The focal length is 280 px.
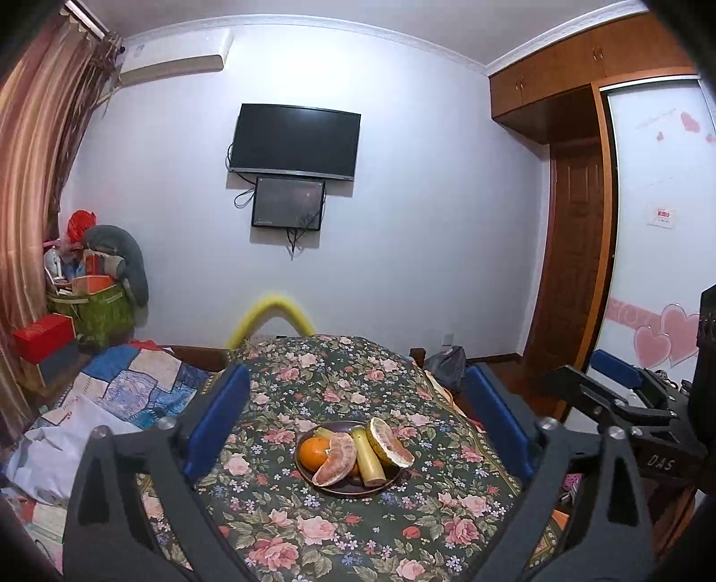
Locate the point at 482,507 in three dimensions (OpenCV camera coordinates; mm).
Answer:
(209, 369, 321)

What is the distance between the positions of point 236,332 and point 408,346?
46.54 inches

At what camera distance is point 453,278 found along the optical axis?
190.0cm

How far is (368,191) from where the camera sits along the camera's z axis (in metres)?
1.62

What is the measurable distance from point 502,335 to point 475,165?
1.44 metres

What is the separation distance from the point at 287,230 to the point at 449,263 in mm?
1117

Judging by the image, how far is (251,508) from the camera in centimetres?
28.2

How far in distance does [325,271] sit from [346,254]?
0.16 metres

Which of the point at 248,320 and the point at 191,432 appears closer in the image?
the point at 191,432

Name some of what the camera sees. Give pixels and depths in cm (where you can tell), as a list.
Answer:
- wooden door [572,269]: 167.5 cm
- green bag [92,314]
- floral-covered table [340,537]
- dark round plate [344,486]: 36.5 cm
- banana [367,457]: 38.5 cm

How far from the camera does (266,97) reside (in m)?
1.33

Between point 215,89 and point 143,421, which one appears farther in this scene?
point 215,89

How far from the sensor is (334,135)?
1.43 metres

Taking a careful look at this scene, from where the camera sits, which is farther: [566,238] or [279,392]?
[566,238]

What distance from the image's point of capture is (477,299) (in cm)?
200.2

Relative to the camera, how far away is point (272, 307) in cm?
160.2

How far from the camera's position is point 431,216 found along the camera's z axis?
1.75m

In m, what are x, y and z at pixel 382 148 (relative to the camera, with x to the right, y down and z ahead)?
(0.147, -0.885, 1.576)
